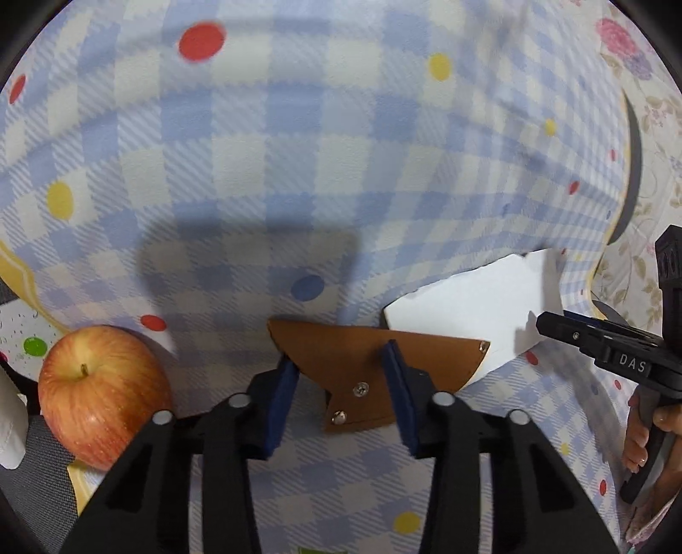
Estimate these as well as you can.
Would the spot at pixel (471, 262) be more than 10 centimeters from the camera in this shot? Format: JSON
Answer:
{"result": true}
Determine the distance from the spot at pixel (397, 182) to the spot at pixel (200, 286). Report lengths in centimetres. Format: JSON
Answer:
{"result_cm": 8.3}
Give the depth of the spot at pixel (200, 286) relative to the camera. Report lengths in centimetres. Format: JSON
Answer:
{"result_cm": 9.2}
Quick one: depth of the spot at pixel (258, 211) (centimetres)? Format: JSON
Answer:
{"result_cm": 7.7}
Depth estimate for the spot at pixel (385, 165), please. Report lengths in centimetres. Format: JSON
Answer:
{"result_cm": 7.8}
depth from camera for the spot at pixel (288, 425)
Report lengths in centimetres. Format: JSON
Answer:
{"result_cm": 11.8}
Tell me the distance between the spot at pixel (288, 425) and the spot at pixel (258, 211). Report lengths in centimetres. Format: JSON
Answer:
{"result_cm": 10.3}
